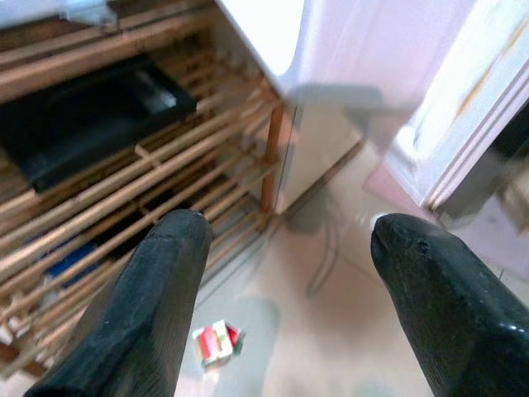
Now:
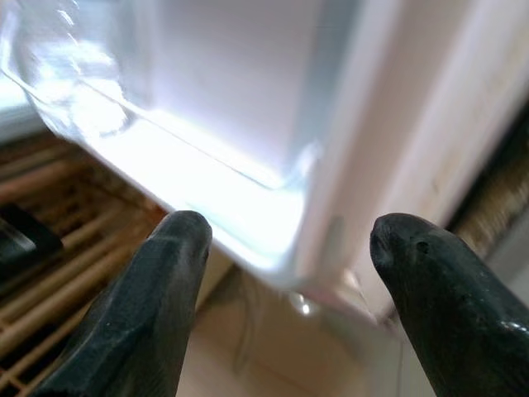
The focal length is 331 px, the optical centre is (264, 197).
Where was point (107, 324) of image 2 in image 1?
on the gripper
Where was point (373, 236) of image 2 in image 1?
on the gripper
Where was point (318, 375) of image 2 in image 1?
hidden
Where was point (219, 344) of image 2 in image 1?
[312, 235]
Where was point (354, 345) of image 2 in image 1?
hidden
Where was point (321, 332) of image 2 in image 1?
hidden
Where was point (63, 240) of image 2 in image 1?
[197, 102]
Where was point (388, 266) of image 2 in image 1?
on the gripper
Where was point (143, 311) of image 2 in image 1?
on the gripper
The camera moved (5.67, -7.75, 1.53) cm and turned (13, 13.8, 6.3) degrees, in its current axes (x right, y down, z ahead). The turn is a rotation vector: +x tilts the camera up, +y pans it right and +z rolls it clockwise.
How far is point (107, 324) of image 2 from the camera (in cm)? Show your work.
Match in image 1: it moves with the camera, so can't triangulate
Depth by eye ≈ 5.6 cm
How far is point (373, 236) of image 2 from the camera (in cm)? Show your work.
Match in image 1: it moves with the camera, so can't triangulate
Depth by eye ≈ 10.0 cm
